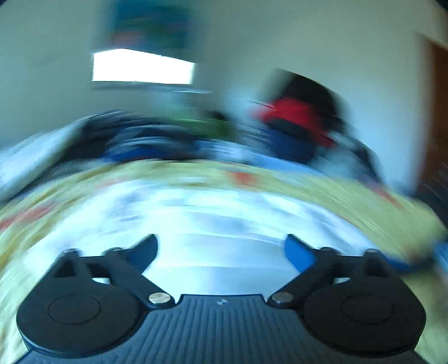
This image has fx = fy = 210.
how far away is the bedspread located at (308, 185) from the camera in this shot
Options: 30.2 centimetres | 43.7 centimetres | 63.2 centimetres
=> 63.2 centimetres
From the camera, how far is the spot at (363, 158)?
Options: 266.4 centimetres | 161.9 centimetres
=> 161.9 centimetres
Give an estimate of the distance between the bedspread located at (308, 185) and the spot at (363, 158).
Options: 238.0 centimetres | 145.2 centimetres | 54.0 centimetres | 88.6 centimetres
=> 145.2 centimetres
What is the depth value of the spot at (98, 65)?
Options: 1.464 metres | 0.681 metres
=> 1.464 metres
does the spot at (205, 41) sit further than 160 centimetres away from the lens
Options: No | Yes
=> Yes
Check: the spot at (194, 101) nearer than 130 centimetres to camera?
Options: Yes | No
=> No
